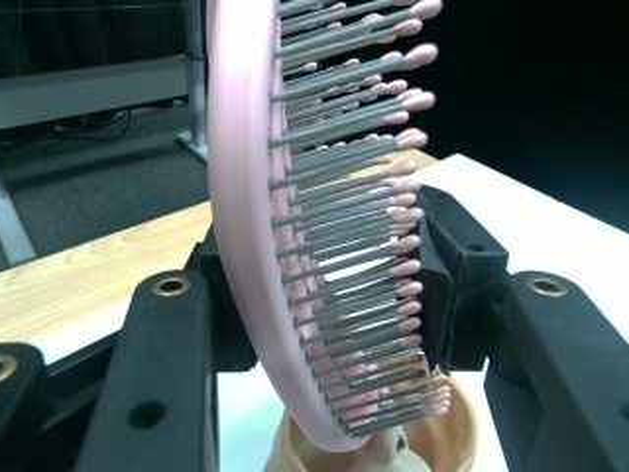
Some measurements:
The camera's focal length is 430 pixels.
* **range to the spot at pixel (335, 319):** 87 millimetres.
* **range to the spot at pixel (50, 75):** 1343 millimetres.
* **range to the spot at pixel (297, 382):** 82 millimetres.
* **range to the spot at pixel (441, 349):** 90 millimetres.
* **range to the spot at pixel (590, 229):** 431 millimetres.
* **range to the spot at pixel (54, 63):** 1470 millimetres.
